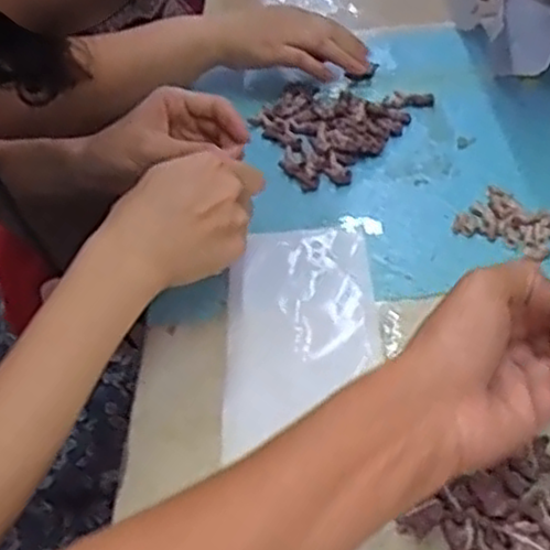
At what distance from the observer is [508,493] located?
40.9 centimetres

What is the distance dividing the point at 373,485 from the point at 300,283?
0.837 ft

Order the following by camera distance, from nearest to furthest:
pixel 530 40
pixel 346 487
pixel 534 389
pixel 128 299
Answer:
pixel 346 487
pixel 534 389
pixel 128 299
pixel 530 40

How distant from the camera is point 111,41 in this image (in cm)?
73.6

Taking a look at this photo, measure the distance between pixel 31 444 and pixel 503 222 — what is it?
359 mm

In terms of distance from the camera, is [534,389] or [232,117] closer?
[534,389]

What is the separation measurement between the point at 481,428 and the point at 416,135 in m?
0.408

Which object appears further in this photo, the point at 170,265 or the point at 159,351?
the point at 159,351

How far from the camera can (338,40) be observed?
745 mm

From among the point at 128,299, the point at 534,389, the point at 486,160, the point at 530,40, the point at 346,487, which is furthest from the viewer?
the point at 530,40

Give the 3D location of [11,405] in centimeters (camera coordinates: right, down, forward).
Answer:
(-13.0, 6.4, 40.3)

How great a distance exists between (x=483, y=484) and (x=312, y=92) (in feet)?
1.501

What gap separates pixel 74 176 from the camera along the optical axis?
0.595 m

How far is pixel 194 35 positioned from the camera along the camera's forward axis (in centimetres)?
74.3

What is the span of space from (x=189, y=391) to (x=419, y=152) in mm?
303

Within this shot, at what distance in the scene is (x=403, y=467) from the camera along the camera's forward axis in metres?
0.323

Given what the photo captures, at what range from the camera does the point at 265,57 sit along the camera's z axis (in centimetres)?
73.5

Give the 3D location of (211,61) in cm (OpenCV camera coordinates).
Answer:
(-6.1, -20.4, 75.2)

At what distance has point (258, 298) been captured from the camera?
0.551 metres

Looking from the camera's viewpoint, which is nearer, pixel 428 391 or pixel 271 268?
pixel 428 391

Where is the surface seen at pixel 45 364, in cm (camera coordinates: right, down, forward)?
(-11.9, 4.6, 42.1)

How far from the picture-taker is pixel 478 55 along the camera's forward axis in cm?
81.1

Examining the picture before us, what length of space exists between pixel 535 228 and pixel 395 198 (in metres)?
0.113
